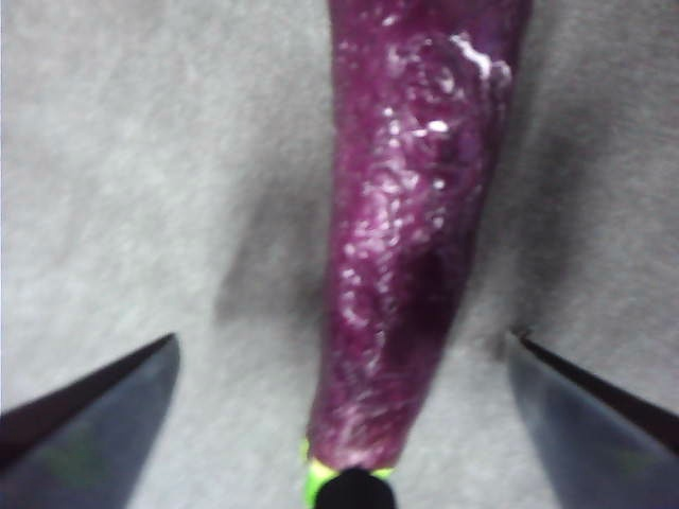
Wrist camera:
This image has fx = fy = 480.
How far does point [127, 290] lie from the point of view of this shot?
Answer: 14.7 cm
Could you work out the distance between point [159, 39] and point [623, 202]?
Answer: 12.8 cm
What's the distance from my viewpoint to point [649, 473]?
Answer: 8.2 cm
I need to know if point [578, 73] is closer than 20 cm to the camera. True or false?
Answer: True
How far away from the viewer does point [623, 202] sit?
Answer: 12.2 cm
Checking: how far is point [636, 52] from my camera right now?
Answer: 11.4 cm
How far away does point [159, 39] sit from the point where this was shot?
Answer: 12.9 cm
